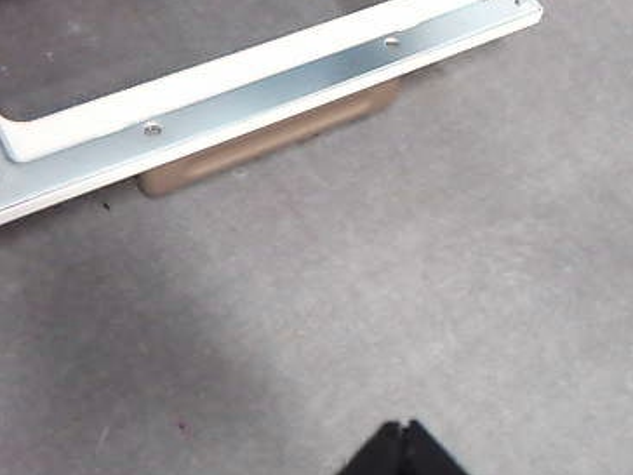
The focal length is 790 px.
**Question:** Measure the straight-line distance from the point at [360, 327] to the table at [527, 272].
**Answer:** 8.9cm

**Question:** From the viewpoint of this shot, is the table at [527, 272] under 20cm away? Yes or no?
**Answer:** no

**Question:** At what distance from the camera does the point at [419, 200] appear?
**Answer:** 39.5cm

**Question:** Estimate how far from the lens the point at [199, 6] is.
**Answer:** 44.3cm

